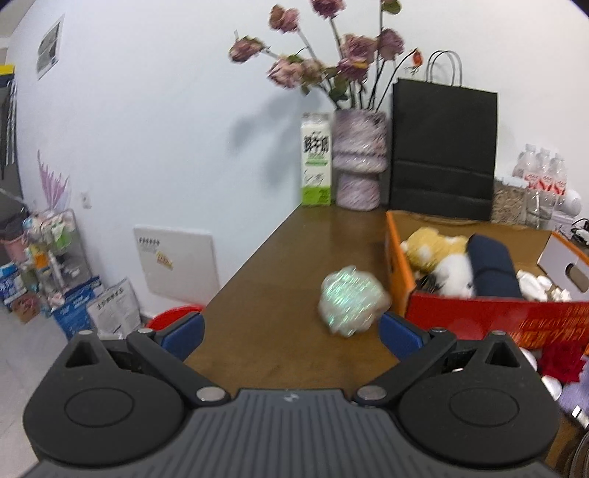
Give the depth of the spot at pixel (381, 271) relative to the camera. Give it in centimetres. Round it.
The depth is 38 centimetres.
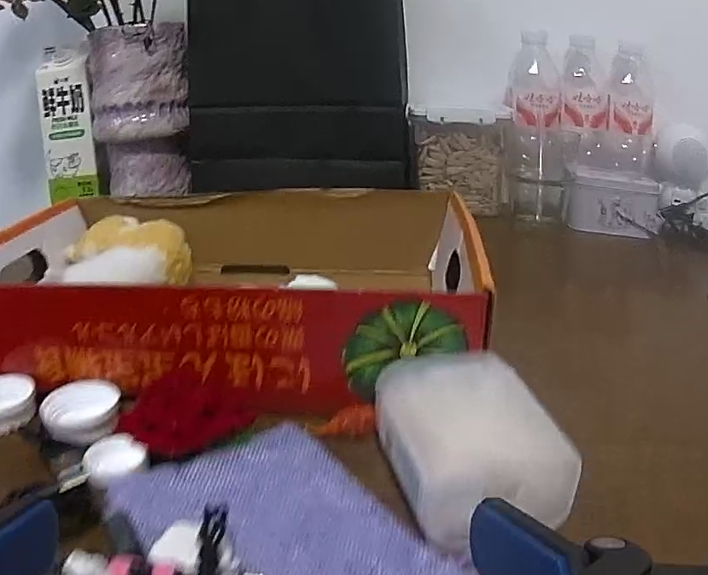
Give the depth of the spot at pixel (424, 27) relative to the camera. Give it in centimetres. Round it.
The depth is 76 centimetres.
